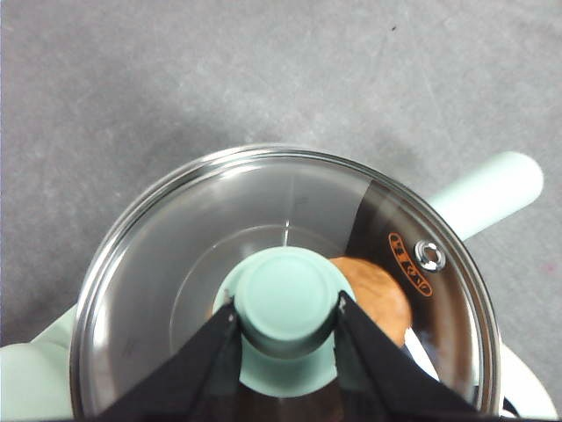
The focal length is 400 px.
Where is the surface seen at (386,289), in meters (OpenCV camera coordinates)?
(0.043, 0.034, 0.172)

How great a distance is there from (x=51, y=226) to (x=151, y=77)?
0.507 ft

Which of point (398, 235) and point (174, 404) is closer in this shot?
point (174, 404)

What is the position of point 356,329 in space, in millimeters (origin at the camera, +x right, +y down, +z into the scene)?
(16, 28, 95)

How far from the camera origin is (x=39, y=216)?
12.46 inches

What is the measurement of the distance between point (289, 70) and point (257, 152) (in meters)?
0.22

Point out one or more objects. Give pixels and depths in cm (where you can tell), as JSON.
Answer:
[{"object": "orange-brown potato", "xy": [378, 294], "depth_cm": 17.1}, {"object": "glass lid", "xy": [264, 202]}]

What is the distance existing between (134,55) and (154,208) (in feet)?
0.86

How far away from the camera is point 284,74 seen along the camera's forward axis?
37.0 centimetres

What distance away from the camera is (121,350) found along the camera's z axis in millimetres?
158

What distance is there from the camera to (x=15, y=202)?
320mm

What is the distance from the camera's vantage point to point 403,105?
363 mm

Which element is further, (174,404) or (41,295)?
(41,295)

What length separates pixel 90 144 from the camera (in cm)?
33.9

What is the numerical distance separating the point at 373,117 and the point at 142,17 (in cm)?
24.2

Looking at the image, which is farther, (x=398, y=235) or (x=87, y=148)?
(x=87, y=148)

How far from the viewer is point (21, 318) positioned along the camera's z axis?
29.0cm

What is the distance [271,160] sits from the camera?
0.589 feet
